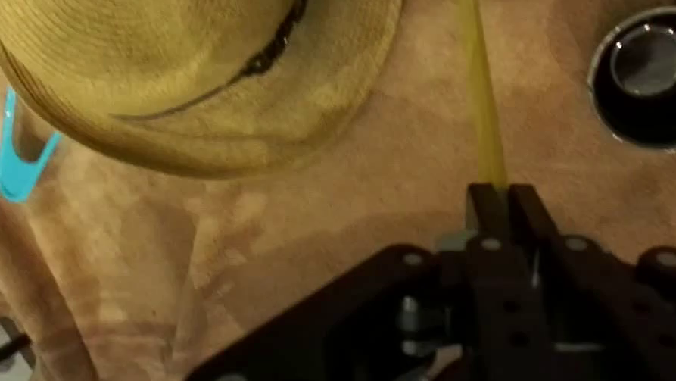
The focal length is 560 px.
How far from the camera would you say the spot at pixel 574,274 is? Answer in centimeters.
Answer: 11.1
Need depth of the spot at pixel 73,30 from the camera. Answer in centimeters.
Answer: 33.7
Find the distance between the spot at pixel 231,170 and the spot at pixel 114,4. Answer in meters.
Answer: 0.169
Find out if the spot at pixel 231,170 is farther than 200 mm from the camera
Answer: yep
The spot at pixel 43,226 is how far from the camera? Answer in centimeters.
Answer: 62.9
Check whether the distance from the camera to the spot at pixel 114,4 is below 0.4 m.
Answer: yep
